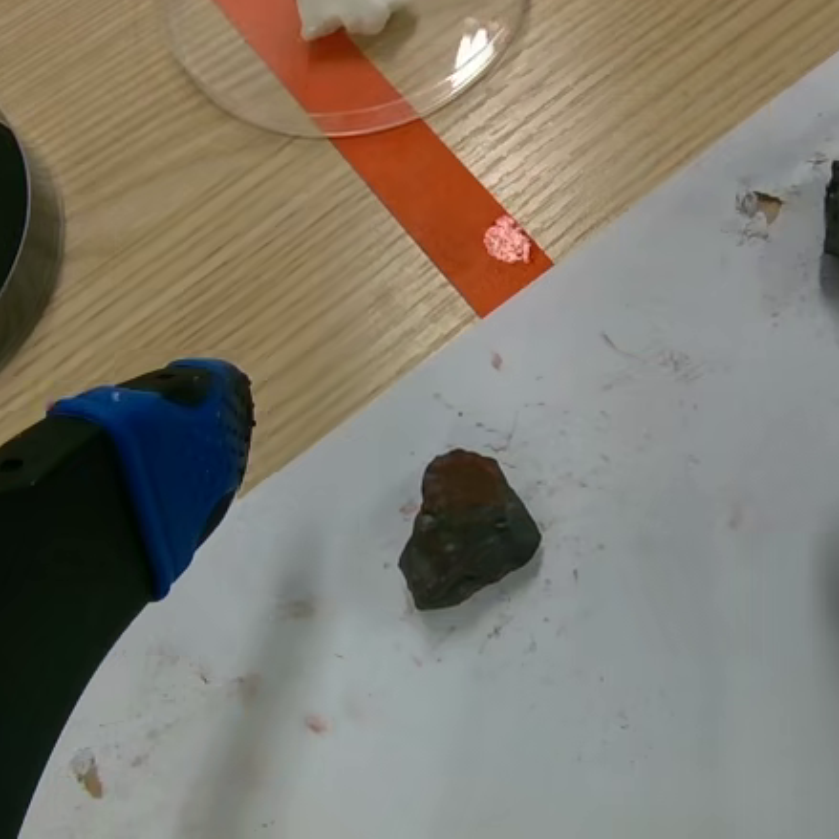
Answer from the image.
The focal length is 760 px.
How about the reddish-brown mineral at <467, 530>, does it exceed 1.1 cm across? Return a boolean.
true
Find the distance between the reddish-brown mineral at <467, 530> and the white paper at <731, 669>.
They're about 6 cm apart.
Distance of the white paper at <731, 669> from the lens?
The camera is 14 cm from the white paper at <731, 669>.
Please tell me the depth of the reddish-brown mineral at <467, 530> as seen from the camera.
13 cm or so.
